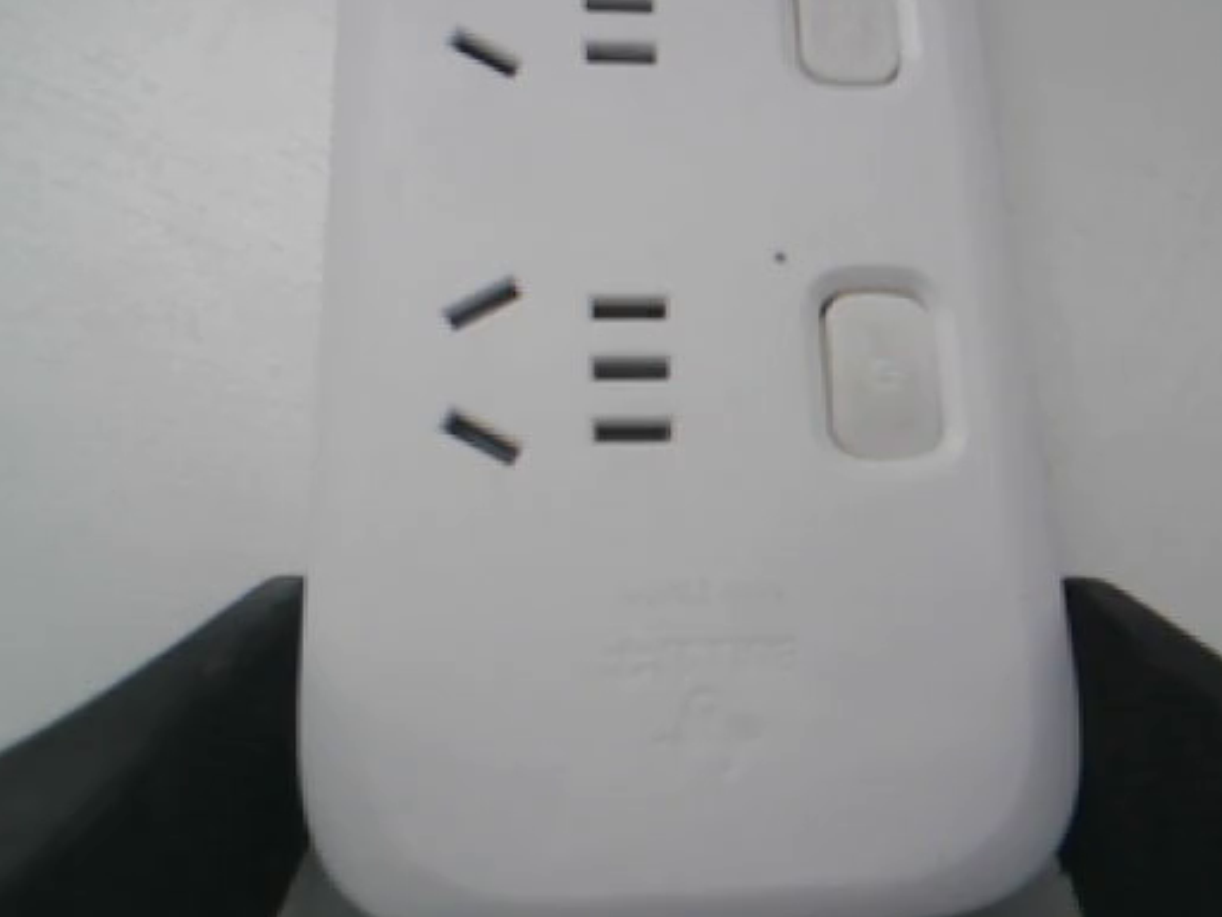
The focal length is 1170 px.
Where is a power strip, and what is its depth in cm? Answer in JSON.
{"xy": [688, 641], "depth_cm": 10.1}
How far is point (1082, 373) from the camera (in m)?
0.150
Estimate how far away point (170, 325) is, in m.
0.139
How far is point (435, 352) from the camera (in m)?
0.108
